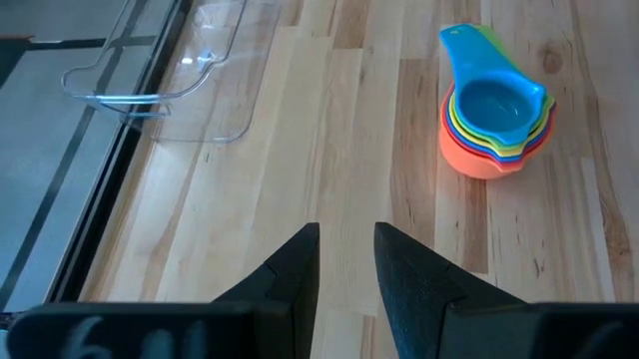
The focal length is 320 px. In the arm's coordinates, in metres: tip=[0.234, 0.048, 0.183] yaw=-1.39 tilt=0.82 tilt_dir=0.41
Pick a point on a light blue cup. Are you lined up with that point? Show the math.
Light blue cup: at (500, 96)
Going straight down, the gripper lands at: (387, 296)
Offset right in the image ≈ 0.111 m
Offset up in the image ≈ 0.150 m
Image right, in the arm's axes = (cos(yaw), sin(yaw)) = (cos(-1.39), sin(-1.39)) = (0.180, -0.984)
Image up, in the arm's axes = (-sin(yaw), cos(yaw)) = (0.984, 0.180)
Move = offset right · image right + offset up · image up = 0.111 · (0.180, -0.984) + 0.150 · (0.984, 0.180) = (0.168, -0.082) m
Goal = tip + move = (0.234, 0.048) + (0.168, -0.082) = (0.402, -0.034) m
Distance to move = √(0.168² + (-0.082)²) = 0.187 m
Lined up (within 0.02 m)? 0.187 ≥ 0.02, so no
